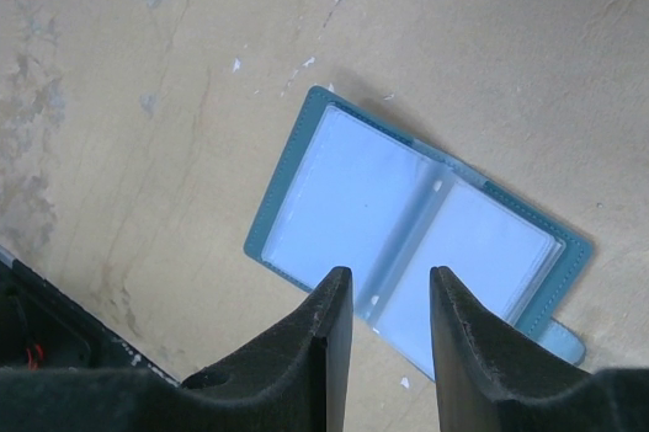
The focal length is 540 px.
how far to the blue wallet located at (379,207) from the fingertips
In centimeters, please. Roughly is fine. ~12cm
